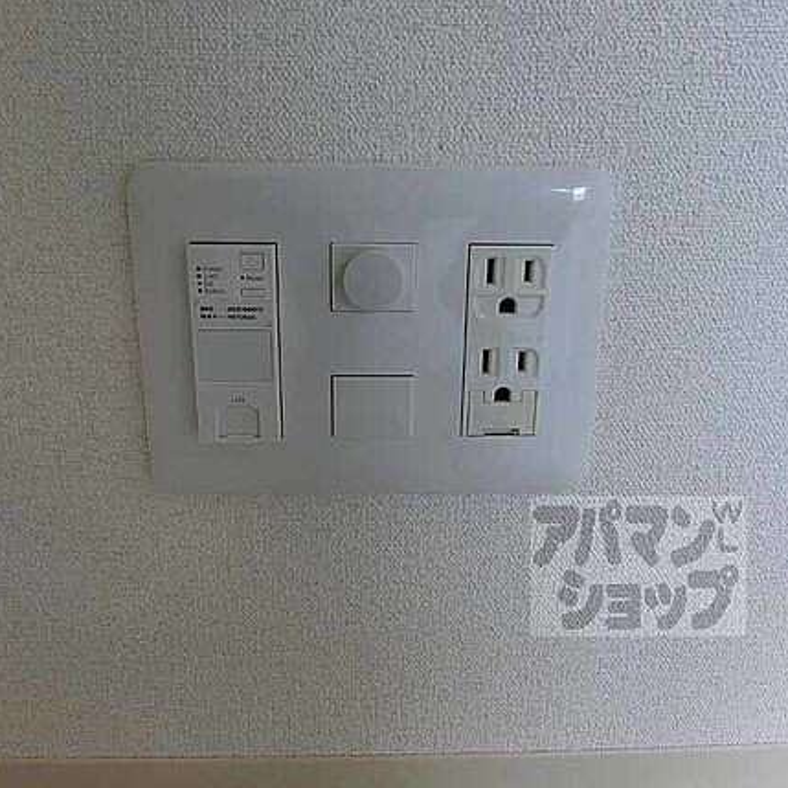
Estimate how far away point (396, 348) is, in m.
0.202
